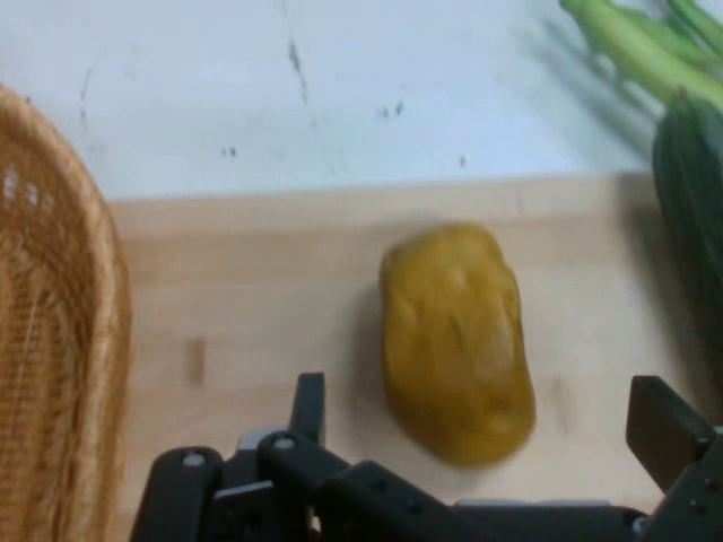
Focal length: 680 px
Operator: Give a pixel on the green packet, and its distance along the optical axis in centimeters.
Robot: I'd need a view that shows the green packet, and this one doesn't.
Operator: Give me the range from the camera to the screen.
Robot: I don't see any screen in this image.
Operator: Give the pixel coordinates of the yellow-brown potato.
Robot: x=459, y=338
